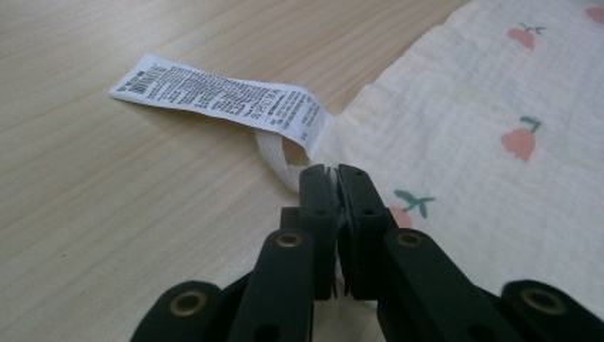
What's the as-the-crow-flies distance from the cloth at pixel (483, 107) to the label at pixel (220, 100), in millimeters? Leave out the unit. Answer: 124
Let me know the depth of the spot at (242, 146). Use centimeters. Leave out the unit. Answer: 12.3
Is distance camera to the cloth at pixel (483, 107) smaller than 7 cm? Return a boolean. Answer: False
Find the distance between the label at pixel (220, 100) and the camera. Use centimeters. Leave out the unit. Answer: 12.9
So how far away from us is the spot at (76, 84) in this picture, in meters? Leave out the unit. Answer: 0.128
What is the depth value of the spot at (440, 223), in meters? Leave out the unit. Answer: 0.117
